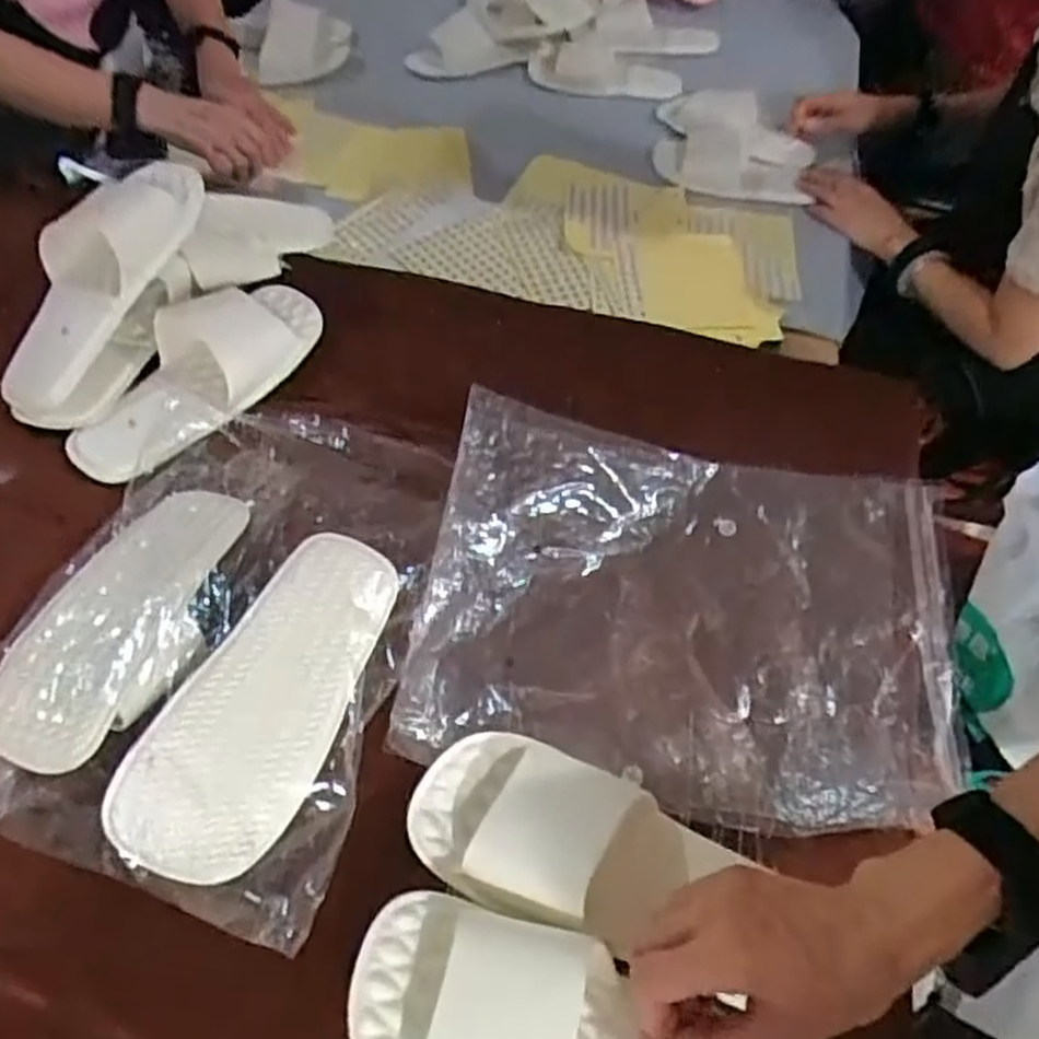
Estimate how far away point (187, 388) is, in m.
0.705
